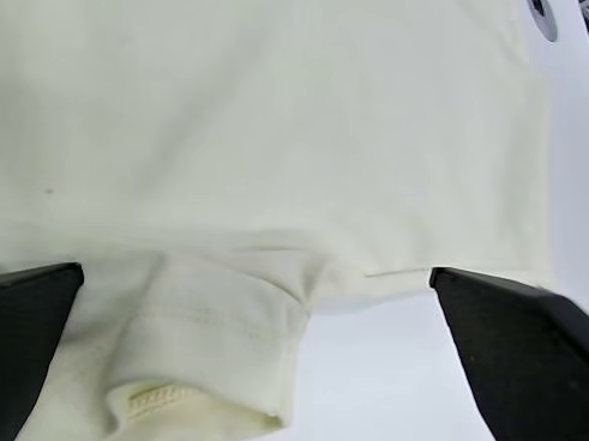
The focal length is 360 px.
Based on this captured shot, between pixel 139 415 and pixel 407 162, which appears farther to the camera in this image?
pixel 407 162

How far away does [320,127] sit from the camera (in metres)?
0.164

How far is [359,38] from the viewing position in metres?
0.193

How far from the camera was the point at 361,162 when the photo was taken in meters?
0.174

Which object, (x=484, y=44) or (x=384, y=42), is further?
(x=484, y=44)

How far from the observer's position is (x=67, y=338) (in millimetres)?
86

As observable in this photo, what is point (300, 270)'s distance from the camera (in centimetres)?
13.6

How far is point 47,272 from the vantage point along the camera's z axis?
83 mm

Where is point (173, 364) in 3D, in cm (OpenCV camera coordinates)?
(-3.1, 3.7, 8.9)

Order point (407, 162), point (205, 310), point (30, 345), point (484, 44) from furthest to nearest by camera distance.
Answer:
point (484, 44), point (407, 162), point (205, 310), point (30, 345)

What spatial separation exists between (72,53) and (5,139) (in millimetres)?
34

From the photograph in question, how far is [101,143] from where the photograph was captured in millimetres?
106

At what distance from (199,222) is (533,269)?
0.744ft

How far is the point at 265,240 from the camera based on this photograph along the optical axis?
0.133m

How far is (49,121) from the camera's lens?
0.099 metres

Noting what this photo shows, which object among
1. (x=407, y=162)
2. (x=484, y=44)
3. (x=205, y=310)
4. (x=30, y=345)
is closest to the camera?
(x=30, y=345)

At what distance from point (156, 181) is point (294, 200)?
0.179ft

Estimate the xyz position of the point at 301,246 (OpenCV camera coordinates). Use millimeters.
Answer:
(3, 10, 142)

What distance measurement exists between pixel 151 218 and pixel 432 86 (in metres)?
0.185

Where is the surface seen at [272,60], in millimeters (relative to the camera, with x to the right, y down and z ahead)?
(-9, -64, 152)

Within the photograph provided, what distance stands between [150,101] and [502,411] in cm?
12.4

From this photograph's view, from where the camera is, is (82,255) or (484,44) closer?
(82,255)

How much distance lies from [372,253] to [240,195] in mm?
68
